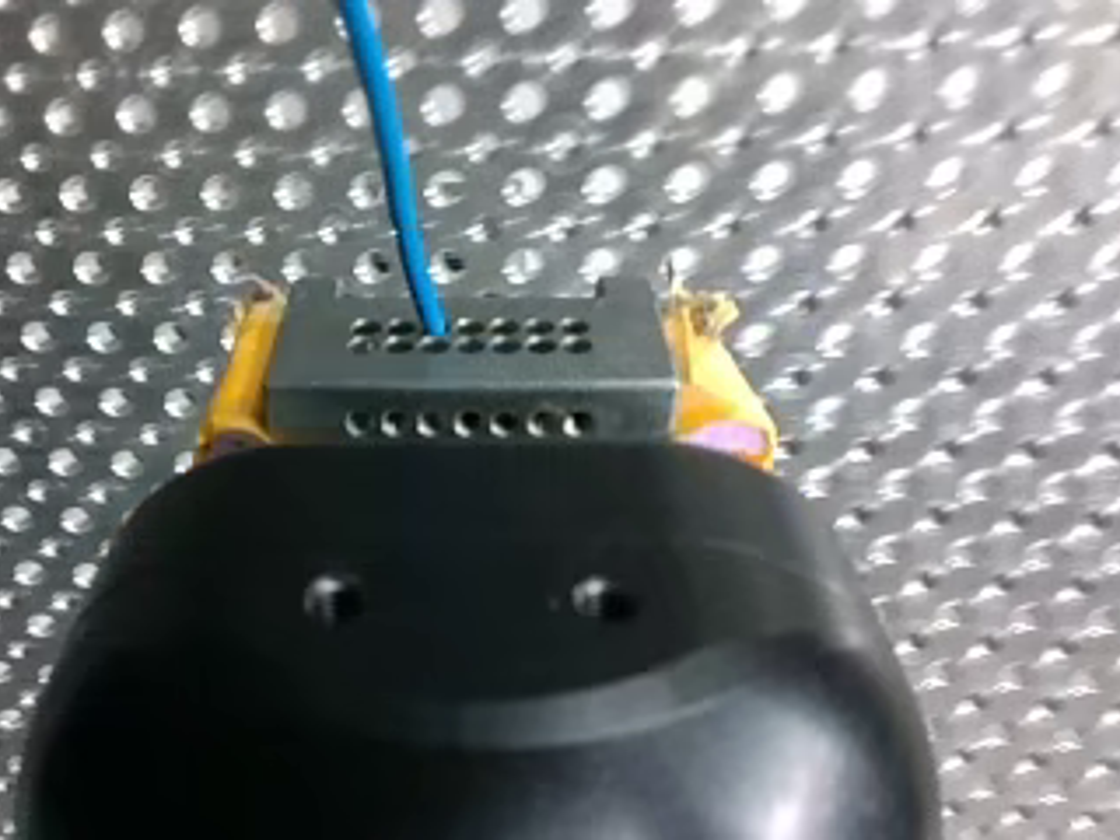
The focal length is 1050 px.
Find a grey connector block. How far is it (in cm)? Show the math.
Position in the image: (547, 369)
Opposite edges: (274, 360), (670, 360)
Apparent span = 670 - 274 = 396 px
True span: about 4.6 cm
Depth = focal length * true span / apparent span = 1050 * 4.6 / 396 = 12.2 cm
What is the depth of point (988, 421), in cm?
27.0
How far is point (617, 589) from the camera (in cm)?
7.8
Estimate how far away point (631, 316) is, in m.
0.127
